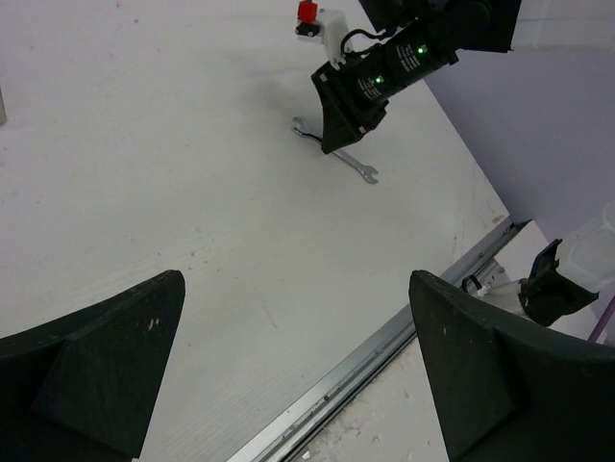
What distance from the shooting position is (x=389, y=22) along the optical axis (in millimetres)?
378

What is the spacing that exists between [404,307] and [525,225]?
0.406 m

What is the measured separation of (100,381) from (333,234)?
1.365 feet

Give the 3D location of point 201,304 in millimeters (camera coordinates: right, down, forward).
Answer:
(-109, 69, 376)

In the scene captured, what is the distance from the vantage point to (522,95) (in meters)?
0.702

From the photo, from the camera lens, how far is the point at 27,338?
81mm

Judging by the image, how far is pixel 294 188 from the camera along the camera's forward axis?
49.0 cm

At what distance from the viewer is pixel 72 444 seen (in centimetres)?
8.2

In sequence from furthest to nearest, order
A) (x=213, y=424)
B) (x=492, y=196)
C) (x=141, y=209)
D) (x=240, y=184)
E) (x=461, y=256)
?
(x=492, y=196) > (x=461, y=256) > (x=240, y=184) > (x=141, y=209) > (x=213, y=424)

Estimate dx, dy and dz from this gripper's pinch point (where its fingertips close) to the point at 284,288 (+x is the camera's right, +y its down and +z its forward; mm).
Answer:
(-23, 43, 282)

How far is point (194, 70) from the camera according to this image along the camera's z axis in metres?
0.475

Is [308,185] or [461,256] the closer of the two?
[308,185]

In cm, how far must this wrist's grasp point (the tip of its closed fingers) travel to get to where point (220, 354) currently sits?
25.6

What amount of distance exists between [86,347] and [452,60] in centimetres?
39.9

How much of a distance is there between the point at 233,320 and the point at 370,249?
221 millimetres

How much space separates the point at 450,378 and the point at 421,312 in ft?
0.101

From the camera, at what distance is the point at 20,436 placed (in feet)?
0.225

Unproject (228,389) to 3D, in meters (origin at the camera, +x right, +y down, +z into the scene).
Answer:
(-0.079, 0.148, 0.362)

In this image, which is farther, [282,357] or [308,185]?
[308,185]

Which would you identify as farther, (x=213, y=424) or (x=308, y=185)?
(x=308, y=185)

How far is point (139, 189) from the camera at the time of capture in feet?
1.265

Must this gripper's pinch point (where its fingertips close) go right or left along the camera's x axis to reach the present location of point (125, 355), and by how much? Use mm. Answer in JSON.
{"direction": "left", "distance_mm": 45}

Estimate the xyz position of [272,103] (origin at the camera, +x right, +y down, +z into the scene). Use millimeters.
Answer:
(-52, -185, 522)

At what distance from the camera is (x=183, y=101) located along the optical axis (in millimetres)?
449

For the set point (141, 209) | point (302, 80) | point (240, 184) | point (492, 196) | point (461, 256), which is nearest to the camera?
point (141, 209)

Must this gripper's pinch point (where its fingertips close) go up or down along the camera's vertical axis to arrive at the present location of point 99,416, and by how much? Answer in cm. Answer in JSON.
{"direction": "down", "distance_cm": 2.7}

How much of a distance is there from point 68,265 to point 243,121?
26.6cm
